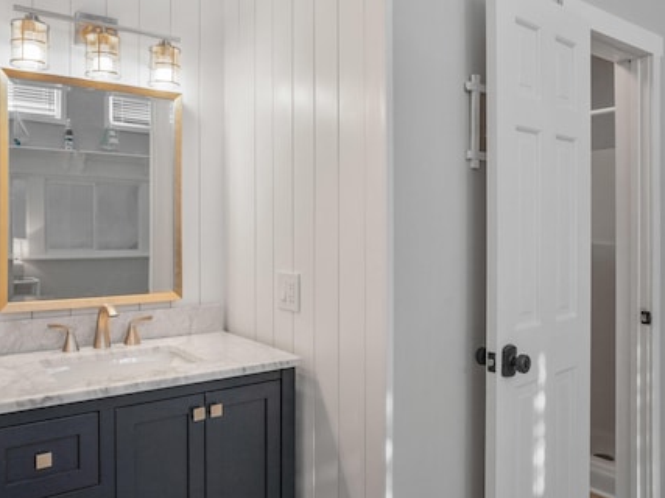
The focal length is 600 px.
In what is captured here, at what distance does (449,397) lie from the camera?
1.84 m

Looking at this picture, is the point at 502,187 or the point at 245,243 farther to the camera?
the point at 245,243

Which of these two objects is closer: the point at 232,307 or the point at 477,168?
the point at 477,168

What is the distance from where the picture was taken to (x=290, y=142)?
6.62 feet

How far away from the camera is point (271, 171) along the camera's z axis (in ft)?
6.96

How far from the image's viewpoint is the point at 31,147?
201 cm

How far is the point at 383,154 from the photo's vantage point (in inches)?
64.5

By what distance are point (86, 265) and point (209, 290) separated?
19.2 inches

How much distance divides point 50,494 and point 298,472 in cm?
80

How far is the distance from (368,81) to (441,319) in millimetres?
733

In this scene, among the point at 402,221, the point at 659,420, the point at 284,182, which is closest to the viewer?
the point at 402,221

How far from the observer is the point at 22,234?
6.58 feet

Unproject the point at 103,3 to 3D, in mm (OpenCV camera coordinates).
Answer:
(-839, -899, 2138)

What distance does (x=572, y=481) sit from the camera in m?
2.10

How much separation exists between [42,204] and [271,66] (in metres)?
0.93

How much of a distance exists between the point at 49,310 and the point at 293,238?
88 cm

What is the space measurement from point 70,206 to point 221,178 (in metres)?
0.59

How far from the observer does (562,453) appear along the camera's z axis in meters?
2.06

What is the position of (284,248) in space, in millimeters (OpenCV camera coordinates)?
(-168, -4, 2075)

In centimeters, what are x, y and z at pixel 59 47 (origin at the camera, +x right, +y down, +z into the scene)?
(-96, -71, 205)

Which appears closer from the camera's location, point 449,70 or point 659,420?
point 449,70

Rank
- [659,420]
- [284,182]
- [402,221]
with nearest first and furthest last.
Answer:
[402,221] < [284,182] < [659,420]

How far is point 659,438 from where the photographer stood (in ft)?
8.71
